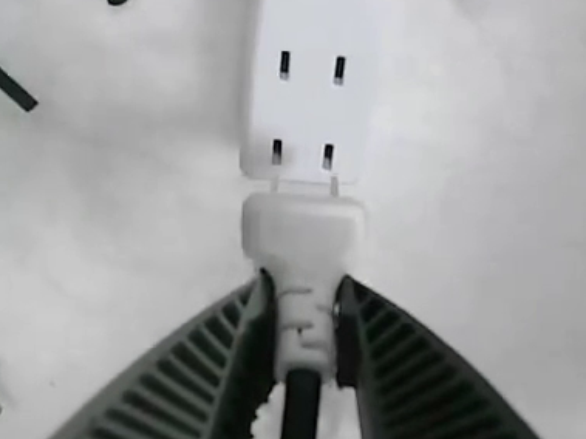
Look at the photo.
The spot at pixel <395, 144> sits 7.2 inches from the camera.
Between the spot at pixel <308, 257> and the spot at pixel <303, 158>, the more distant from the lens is the spot at pixel <303, 158>.
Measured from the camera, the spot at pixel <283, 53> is 5.9 inches away.
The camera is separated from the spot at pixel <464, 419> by 3.7 inches.
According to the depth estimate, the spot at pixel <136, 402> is 3.8 inches from the camera.
